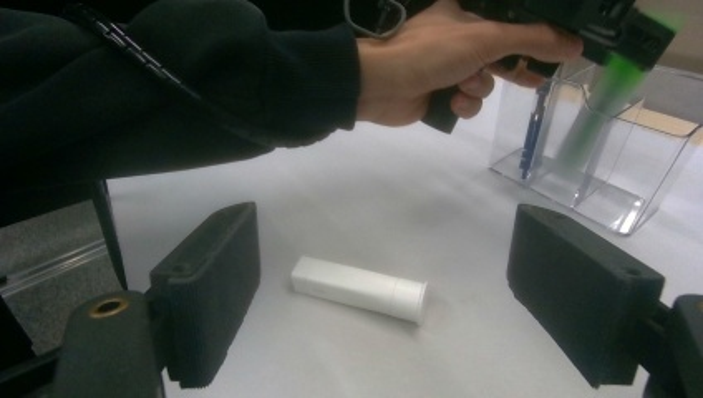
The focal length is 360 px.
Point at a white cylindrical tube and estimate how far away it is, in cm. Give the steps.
Pixel: (360, 287)
Edge pixels: (291, 274), (423, 303)
Apparent span = √((423 − 291)² + (303 − 274)²) = 135 px
Real span ≈ 8.8 cm
Depth = focal length × real span ÷ apparent span = 360 × 8.8 ÷ 135 = 23.5 cm
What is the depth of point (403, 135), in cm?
40.8
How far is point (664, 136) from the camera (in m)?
0.217
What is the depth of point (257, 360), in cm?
21.5
